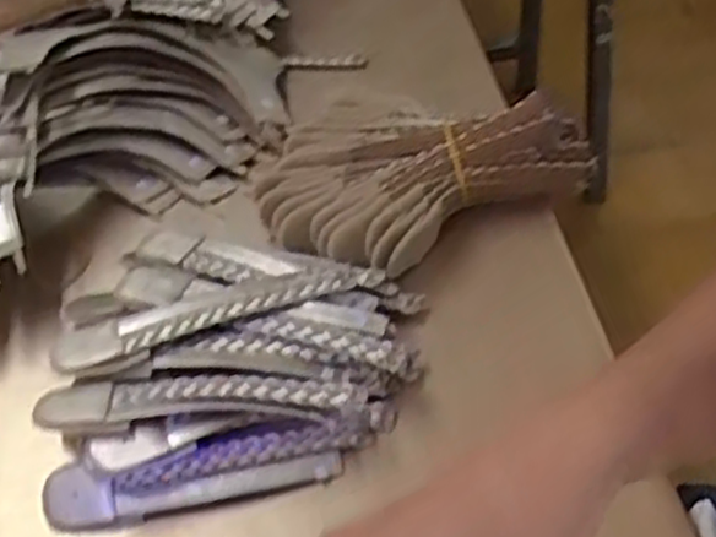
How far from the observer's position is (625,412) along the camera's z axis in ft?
1.084

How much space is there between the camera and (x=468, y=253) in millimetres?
566

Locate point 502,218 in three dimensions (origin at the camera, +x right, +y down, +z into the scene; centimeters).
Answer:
(8.5, -2.9, 58.0)

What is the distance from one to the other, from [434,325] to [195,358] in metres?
0.137

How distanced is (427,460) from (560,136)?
0.667 ft

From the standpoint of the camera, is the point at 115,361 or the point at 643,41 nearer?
the point at 115,361

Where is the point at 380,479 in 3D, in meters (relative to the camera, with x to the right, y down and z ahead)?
(0.011, 0.103, 0.474)

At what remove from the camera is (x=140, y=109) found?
608mm

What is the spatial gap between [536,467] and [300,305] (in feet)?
0.682

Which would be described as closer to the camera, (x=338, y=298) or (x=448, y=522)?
(x=448, y=522)

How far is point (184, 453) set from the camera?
454 millimetres

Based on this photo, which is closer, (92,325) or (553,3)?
(92,325)

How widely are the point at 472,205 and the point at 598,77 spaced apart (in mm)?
972

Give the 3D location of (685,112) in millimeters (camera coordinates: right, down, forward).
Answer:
(650, -310, 1955)

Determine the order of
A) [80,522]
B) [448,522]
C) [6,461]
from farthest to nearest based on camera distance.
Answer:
1. [6,461]
2. [80,522]
3. [448,522]

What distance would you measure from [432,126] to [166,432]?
9.67 inches

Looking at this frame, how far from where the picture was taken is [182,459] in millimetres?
455

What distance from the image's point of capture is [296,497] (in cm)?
46.1

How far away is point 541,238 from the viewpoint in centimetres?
57.9

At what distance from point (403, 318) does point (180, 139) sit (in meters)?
0.195

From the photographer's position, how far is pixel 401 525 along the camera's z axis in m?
0.295

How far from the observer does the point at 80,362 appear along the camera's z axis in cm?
46.6

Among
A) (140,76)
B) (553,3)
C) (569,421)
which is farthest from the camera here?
(553,3)
